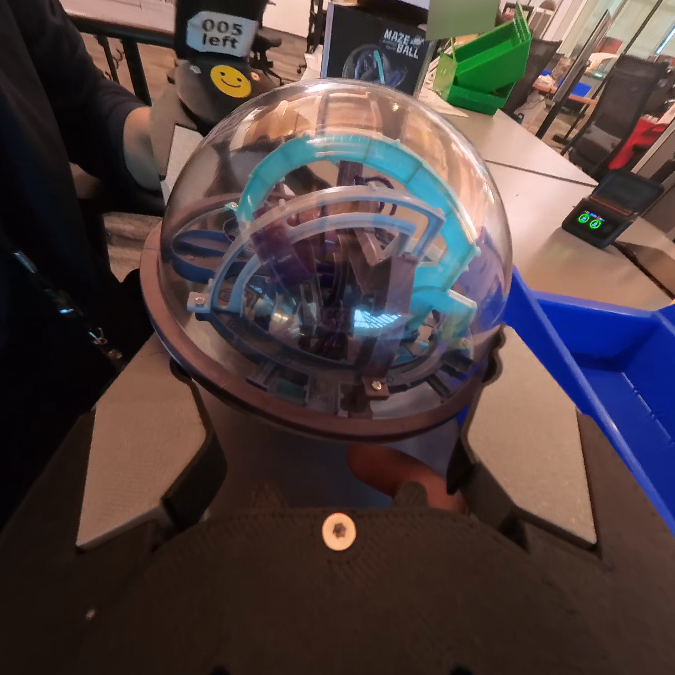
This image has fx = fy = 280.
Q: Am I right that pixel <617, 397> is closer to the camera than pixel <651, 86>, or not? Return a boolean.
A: True
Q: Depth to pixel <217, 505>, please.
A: 15 cm
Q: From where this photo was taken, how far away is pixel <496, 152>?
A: 70 cm
